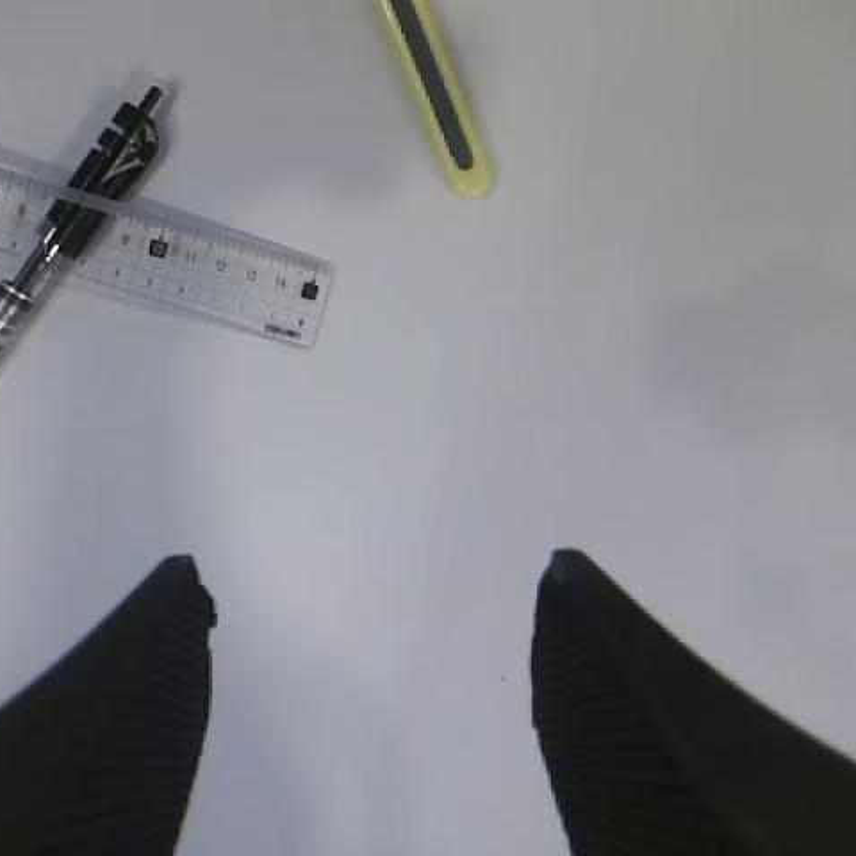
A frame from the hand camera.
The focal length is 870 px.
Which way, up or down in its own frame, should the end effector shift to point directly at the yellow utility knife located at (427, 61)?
up

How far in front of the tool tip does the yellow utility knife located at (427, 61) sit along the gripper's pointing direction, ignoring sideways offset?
19.6 centimeters

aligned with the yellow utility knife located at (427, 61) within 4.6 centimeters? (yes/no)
no

